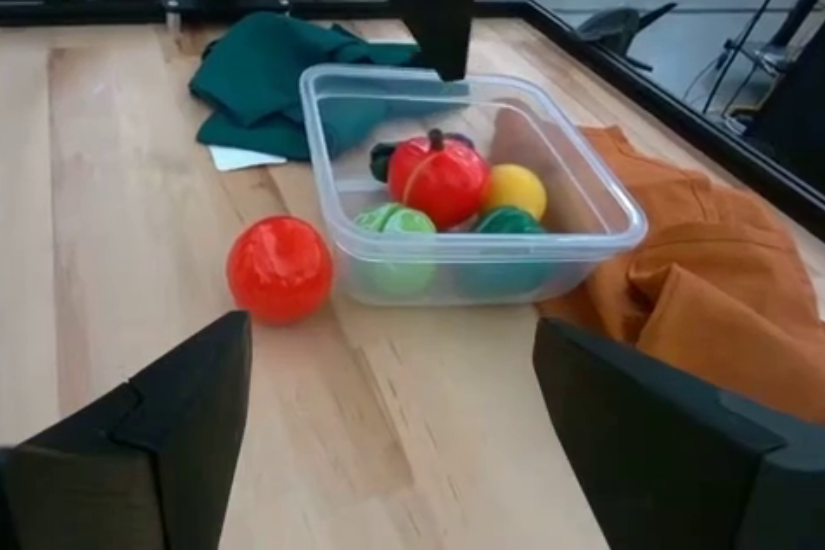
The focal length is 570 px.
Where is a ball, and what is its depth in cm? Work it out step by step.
Position in the image: (516, 189)
Endpoints: (490, 188), (545, 193)
Span in the image = √((545 - 490)² + (193 - 188)²) = 55 px
True span ≈ 3.3 cm
Depth = focal length · true span / span in the image = 570 · 3.3 / 55 = 34.2 cm
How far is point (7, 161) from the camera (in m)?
0.36
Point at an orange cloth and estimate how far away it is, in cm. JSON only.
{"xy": [704, 298], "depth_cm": 26.0}
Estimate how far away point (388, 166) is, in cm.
34.8
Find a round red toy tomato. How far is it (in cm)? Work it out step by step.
Position in the image: (281, 263)
Endpoints: (256, 223), (303, 317)
Span in the image = √((303 - 256)² + (317 - 223)²) = 105 px
True span ≈ 5.3 cm
Depth = focal length · true span / span in the image = 570 · 5.3 / 105 = 28.8 cm
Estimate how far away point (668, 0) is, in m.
3.57
